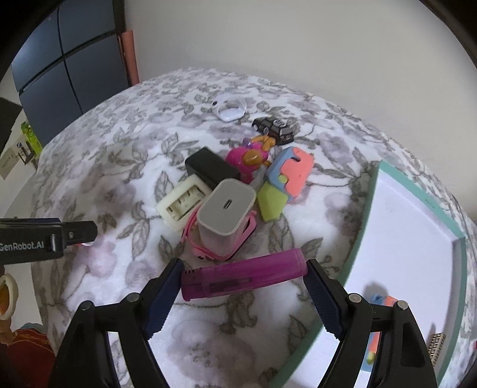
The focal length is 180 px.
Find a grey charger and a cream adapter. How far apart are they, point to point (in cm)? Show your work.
Grey charger: pixel (226, 215), depth ~ 11.4 cm
Cream adapter: pixel (182, 205), depth ~ 16.1 cm
Gap in the image plane ~ 4.5 cm
Depth gap = 16.1 - 11.4 = 4.7 cm
Distance = sqrt(gap in the image plane**2 + depth gap**2) = sqrt(4.5**2 + 4.7**2) = 6.5 cm
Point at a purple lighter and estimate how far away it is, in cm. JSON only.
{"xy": [244, 275], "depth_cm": 10.5}
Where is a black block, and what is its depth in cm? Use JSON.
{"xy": [210, 168], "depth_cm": 16.5}
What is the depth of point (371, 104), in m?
0.30
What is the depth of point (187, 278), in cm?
10.4
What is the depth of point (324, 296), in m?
0.08
